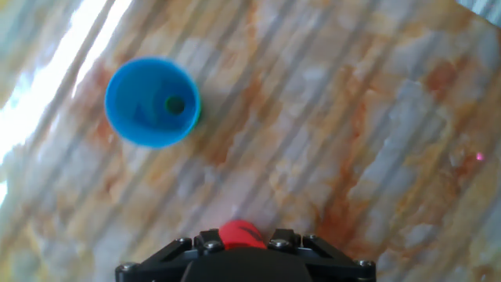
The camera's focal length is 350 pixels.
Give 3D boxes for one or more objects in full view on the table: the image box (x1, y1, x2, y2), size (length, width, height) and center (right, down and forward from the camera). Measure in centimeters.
- blue plastic cup: [105, 58, 201, 148]; [7.5, 6.7, 9.6]; [-8.7, -3.5, 34.5] cm

